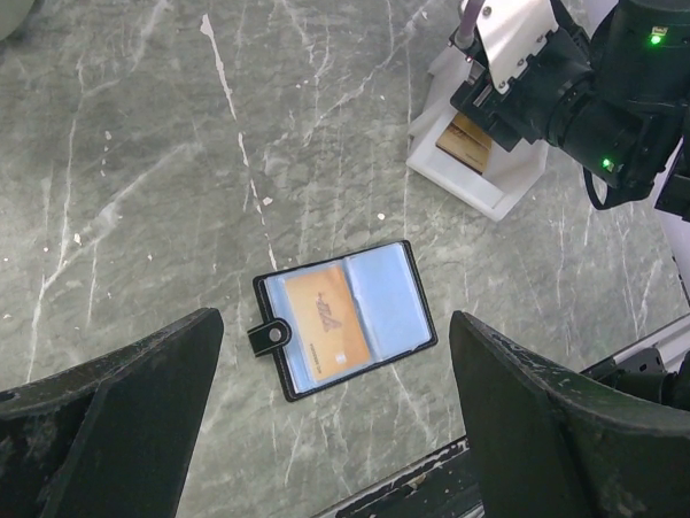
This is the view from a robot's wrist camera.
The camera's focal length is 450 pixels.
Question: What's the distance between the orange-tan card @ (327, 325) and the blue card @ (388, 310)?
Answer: 6.1 centimetres

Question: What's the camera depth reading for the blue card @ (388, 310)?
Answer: 40.2 centimetres

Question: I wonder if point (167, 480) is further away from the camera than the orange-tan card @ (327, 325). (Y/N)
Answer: N

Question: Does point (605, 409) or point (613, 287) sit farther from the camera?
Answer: Point (613, 287)

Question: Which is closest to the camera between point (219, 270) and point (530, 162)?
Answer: Point (219, 270)

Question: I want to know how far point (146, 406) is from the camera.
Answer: 9.7 centimetres

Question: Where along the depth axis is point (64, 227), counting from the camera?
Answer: 31.4 centimetres

